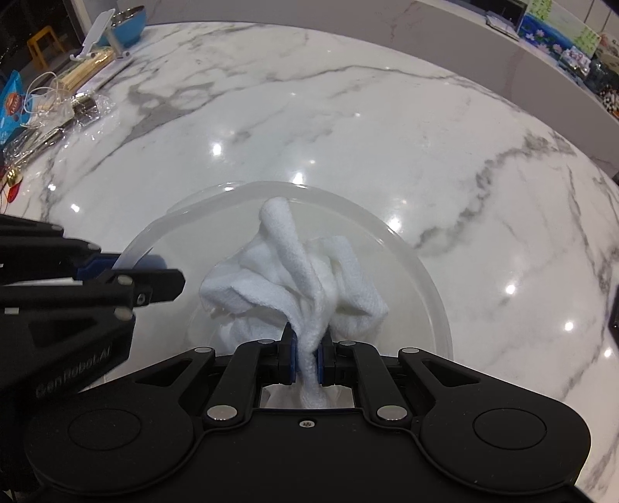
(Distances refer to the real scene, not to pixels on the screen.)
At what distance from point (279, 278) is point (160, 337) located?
0.394 ft

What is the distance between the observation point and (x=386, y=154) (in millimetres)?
244

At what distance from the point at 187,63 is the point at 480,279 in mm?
448

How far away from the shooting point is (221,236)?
0.192 m

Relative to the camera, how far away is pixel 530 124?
286 mm

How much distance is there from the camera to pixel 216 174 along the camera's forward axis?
23.4 centimetres

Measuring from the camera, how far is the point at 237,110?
10.56 inches

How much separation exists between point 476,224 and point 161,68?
458 mm

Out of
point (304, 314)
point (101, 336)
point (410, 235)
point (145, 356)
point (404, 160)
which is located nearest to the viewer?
point (101, 336)

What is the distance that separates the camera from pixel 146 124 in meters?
0.267

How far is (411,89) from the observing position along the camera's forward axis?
11.41 inches

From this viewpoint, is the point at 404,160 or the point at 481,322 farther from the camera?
the point at 404,160

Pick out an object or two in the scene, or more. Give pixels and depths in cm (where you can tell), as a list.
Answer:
- bunched white cloth (293, 279): 11.6 cm
- clear bowl (433, 302)

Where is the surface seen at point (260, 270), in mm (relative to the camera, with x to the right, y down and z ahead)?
(-20, 4, 123)

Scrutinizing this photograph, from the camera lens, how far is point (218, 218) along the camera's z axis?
0.651 ft

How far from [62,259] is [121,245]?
4.42 inches

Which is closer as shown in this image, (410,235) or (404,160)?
(410,235)

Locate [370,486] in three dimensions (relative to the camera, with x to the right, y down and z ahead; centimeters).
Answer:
(1.0, 3.8, 3.7)
